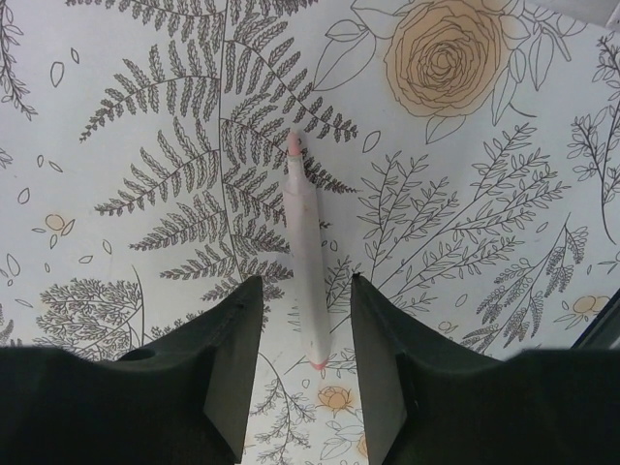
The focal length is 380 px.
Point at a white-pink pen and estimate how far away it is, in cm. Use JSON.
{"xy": [300, 191], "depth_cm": 14.7}
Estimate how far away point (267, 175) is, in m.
0.145
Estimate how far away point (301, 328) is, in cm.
18.3
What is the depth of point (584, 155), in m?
0.144
